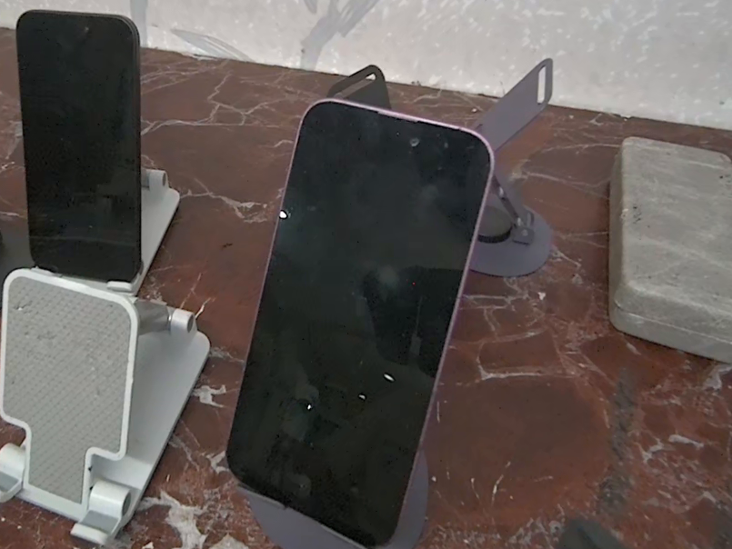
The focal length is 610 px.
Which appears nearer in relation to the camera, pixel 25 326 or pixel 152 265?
pixel 25 326

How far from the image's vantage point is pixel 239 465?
9.72 inches

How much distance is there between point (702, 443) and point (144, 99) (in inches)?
18.49

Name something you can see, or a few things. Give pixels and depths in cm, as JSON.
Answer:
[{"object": "black phone", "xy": [77, 145], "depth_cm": 32.0}, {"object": "empty white stand", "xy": [65, 365], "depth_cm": 24.4}, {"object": "grey block", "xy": [685, 251], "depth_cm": 39.4}]

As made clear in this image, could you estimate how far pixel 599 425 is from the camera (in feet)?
1.136

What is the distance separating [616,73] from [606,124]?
67 millimetres

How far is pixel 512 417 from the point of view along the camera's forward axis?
1.124 ft

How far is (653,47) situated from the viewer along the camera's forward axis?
0.581m

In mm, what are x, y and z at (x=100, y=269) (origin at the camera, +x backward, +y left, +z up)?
(-350, 162, 2)

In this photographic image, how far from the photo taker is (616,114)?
57.2 cm

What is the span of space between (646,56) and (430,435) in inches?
16.61

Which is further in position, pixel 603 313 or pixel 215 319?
pixel 603 313

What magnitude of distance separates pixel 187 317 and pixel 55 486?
10.1 centimetres

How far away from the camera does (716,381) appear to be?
37.6 cm

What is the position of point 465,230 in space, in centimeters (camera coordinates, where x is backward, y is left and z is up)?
(-22.0, -3.1, 1.5)

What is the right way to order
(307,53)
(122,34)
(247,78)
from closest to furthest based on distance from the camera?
(122,34) → (247,78) → (307,53)

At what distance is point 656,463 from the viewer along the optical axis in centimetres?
33.5

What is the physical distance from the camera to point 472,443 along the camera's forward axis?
0.329 metres
